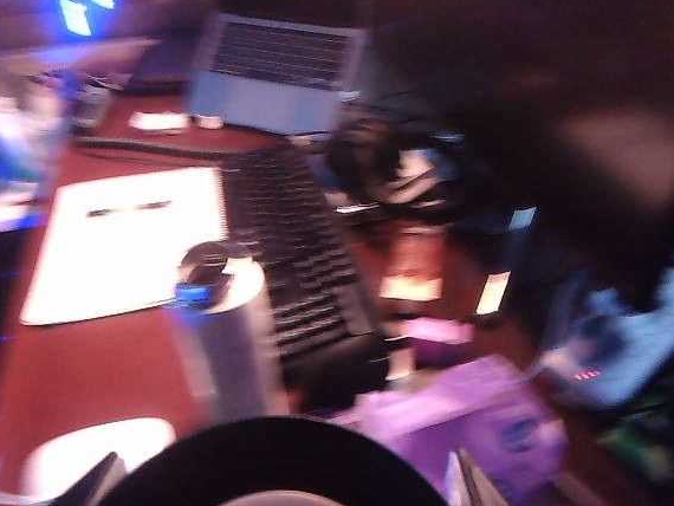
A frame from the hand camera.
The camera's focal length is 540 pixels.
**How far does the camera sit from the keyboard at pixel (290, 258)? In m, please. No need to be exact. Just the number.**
0.65

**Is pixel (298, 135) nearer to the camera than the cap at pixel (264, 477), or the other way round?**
cap at pixel (264, 477)

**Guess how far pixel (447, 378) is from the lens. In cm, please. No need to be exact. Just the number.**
44

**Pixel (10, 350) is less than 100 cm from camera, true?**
Yes.

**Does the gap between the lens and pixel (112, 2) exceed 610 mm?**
Yes.

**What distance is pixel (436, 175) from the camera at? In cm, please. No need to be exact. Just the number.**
76

